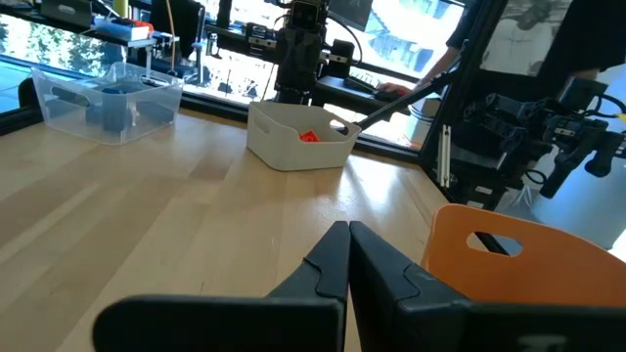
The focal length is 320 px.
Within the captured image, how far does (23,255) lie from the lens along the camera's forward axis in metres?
0.272

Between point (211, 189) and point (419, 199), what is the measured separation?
15.30 inches

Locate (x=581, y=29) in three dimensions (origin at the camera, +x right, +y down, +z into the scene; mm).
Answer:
(619, -348, 729)

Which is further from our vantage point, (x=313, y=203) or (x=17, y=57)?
(x=17, y=57)

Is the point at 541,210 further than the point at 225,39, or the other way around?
the point at 541,210

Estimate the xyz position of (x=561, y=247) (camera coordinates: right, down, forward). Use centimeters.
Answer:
(24.1, 6.8, 30.6)

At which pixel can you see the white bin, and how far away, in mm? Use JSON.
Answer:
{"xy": [289, 147], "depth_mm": 542}

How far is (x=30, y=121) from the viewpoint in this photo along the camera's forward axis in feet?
1.562

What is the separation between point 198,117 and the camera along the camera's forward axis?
70.6cm

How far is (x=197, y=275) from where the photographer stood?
0.999ft

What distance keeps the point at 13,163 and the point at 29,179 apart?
0.044 meters

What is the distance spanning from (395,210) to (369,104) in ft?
2.221

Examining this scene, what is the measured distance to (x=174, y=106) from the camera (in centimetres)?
60.9

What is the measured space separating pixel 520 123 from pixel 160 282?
0.858 metres

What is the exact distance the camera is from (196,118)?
0.698 metres

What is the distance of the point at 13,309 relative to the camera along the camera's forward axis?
0.229 metres

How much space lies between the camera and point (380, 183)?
64.3 centimetres

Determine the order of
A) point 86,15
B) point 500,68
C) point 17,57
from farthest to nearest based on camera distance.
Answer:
point 17,57 → point 86,15 → point 500,68
